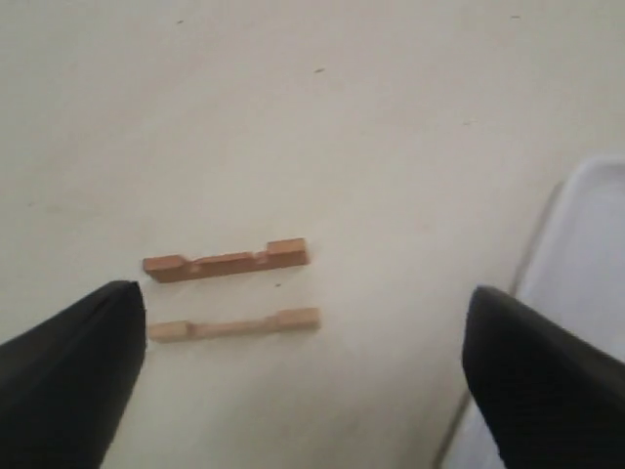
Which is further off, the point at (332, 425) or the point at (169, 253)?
The point at (169, 253).
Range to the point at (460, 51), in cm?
27.6 centimeters.
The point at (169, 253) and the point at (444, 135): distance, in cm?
15.5 centimeters.
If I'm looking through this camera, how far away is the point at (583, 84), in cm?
26.3 centimeters.
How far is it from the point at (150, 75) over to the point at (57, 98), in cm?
5.5 centimeters.
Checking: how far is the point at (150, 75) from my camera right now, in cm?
28.2 centimeters.
